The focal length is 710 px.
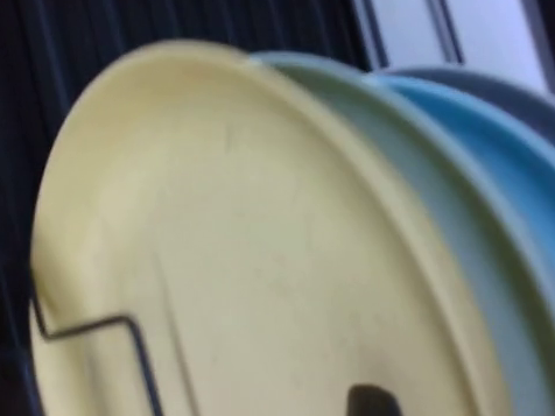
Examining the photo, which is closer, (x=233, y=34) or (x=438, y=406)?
(x=438, y=406)

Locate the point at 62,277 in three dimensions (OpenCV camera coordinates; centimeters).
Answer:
(-7.4, 2.4, 24.1)

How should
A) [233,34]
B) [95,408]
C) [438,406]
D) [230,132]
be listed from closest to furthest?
1. [438,406]
2. [230,132]
3. [95,408]
4. [233,34]

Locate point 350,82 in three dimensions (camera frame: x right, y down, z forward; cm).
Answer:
(1.6, -2.8, 15.9)

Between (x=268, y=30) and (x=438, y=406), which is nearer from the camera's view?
(x=438, y=406)

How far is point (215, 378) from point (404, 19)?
0.832ft

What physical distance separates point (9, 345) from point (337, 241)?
5.85 inches

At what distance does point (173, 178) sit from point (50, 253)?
2.47 inches

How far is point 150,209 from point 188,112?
39mm

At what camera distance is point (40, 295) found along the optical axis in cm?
24.4

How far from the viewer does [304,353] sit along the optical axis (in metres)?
0.175

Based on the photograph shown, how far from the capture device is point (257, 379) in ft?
0.621

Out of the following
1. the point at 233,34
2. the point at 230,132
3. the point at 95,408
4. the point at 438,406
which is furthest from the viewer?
the point at 233,34

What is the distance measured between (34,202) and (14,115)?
0.117 ft

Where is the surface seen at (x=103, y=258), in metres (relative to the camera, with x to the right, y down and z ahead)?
(-0.058, 0.017, 0.234)

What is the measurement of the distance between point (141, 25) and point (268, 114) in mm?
174

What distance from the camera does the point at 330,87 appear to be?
16.1cm

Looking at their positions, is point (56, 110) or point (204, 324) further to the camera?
point (56, 110)

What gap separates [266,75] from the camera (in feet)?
0.512

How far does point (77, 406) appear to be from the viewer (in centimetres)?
24.6

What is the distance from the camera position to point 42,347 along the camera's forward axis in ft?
0.806

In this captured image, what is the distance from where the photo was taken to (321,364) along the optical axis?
0.562 ft

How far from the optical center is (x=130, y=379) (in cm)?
23.6
